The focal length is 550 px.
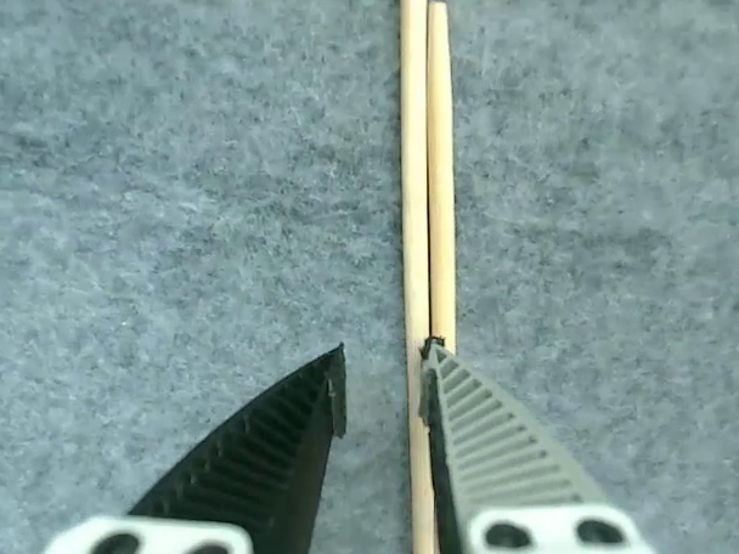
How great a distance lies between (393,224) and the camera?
128 millimetres

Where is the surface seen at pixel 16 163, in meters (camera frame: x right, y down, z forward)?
(-0.082, -0.027, 0.130)

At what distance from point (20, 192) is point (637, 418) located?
159 millimetres

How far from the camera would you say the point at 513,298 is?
0.429 ft

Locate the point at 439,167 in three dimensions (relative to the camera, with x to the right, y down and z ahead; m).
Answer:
(0.016, -0.025, 0.123)

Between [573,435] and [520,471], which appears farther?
[573,435]

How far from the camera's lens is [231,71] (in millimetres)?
123

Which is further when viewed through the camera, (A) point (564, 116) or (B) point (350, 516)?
(B) point (350, 516)

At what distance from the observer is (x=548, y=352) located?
133 mm

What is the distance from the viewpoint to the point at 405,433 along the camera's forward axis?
0.139m

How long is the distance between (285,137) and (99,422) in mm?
87

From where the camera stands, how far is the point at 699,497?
0.139 metres

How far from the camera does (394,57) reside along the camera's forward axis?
12.1cm

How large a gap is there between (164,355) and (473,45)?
4.05 inches

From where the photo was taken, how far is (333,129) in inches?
4.90

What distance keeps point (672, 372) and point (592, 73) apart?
0.073 m

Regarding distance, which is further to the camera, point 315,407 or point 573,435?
point 573,435

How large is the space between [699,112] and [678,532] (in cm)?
10.5

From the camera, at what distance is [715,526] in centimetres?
14.1

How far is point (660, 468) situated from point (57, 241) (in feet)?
0.521

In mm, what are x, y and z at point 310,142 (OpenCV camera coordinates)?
(-13, -31, 125)

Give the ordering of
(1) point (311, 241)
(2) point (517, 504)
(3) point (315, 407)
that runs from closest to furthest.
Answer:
(2) point (517, 504) < (3) point (315, 407) < (1) point (311, 241)

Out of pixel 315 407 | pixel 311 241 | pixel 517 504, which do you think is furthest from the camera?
pixel 311 241
